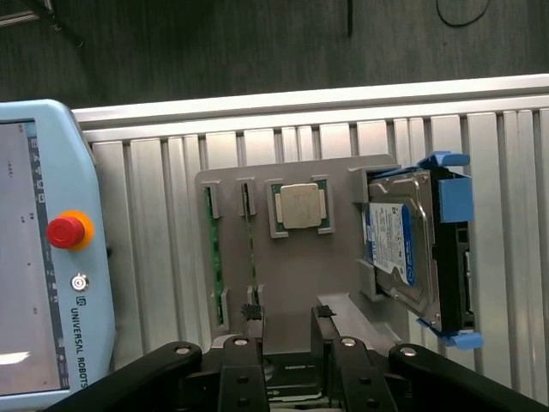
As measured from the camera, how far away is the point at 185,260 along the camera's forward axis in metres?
0.357

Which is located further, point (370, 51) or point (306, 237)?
point (370, 51)

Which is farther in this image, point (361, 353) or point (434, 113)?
point (434, 113)

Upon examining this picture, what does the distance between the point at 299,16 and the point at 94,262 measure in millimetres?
1183

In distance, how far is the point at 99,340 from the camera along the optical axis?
1.056 ft

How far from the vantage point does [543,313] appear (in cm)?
36.9

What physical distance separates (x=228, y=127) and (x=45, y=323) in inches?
10.44

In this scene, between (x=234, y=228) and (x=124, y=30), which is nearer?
(x=234, y=228)

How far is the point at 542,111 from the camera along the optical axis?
36.2 cm

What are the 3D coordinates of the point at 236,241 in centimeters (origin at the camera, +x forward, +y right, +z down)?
(34.9, -3.9, 3.3)

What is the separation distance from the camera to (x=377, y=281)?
31.7cm

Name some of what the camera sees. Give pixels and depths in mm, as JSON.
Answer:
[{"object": "hard drive", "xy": [397, 245], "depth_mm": 260}, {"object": "light-blue teach pendant", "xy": [83, 342], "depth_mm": 322}]

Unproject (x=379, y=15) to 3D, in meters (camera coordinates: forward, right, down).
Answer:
(1.212, 0.383, -0.703)

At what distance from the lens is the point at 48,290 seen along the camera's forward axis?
32.2 cm

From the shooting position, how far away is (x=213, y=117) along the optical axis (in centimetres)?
36.0

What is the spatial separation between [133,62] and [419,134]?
3.735 ft

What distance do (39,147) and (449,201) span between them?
34.5 centimetres

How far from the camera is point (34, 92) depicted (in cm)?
117.6
